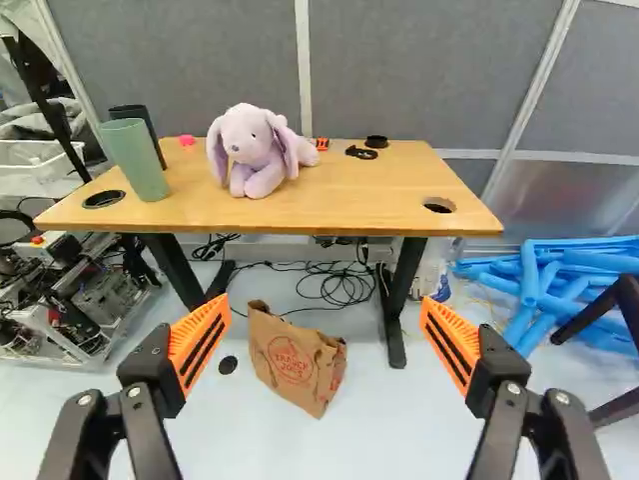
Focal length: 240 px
Q: Which side of the image centre is crowded by the green cup, right or left?
A: left
Q: Is it wrong to say that the plush rabbit sits left of the green cup from the camera's point of view?
A: yes
